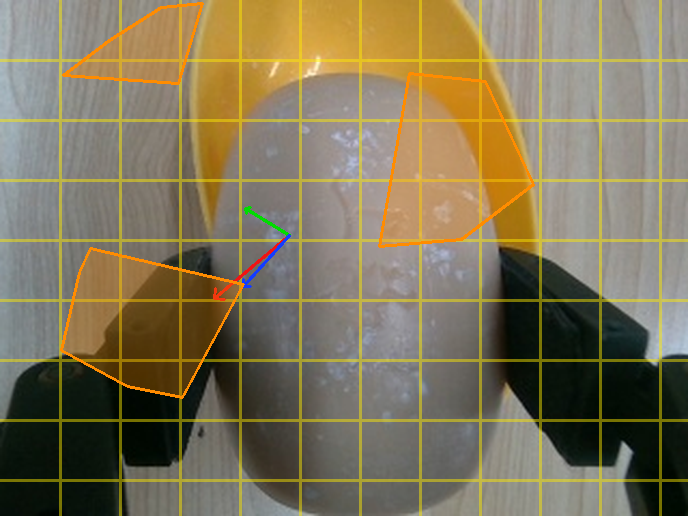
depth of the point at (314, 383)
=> 7.3 centimeters
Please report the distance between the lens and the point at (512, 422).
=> 17.6 centimeters
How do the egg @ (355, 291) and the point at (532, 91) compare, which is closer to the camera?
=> the egg @ (355, 291)
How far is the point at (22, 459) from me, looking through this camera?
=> 4.9 centimeters
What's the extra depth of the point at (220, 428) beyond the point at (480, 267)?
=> 7.2 centimeters
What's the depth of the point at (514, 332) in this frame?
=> 8.7 centimeters
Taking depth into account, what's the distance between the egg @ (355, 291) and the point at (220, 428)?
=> 10.6 centimeters
